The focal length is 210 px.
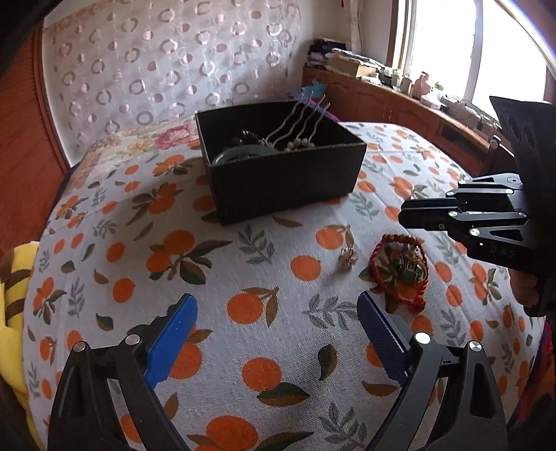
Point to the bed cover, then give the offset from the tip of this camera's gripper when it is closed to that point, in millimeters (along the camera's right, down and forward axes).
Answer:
(243, 277), offset (-23, -7, 9)

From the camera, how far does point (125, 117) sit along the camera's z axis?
1322 millimetres

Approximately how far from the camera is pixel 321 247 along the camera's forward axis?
0.518 ft

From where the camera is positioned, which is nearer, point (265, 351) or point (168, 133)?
point (265, 351)

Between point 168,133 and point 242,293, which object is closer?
point 242,293

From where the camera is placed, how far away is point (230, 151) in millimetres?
189

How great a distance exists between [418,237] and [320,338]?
13.2 cm

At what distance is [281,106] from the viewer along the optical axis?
0.721 feet

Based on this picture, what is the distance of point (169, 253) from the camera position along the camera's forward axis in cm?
14.9

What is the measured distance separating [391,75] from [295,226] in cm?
193.3

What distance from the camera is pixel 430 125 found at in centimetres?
91.5

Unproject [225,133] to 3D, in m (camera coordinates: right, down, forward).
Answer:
(-0.059, -0.117, 0.216)

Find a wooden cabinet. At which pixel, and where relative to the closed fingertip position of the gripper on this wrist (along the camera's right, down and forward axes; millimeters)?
[399, 100], offset (808, -935, 899)

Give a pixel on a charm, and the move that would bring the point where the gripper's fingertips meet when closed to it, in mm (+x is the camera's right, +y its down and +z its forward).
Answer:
[399,267], offset (94, -11, 14)

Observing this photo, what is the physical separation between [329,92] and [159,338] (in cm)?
207.3

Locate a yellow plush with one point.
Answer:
(13, 312)

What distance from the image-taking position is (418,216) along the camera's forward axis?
14.4 cm

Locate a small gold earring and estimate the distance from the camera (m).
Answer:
(348, 257), 0.142 m

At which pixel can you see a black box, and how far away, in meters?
(284,180), 0.153 meters

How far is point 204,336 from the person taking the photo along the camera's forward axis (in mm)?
113

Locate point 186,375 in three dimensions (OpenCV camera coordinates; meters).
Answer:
(-0.052, 0.080, 0.096)

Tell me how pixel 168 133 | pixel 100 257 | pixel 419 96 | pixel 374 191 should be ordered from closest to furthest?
pixel 100 257
pixel 374 191
pixel 168 133
pixel 419 96

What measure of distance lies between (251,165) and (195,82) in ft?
6.51
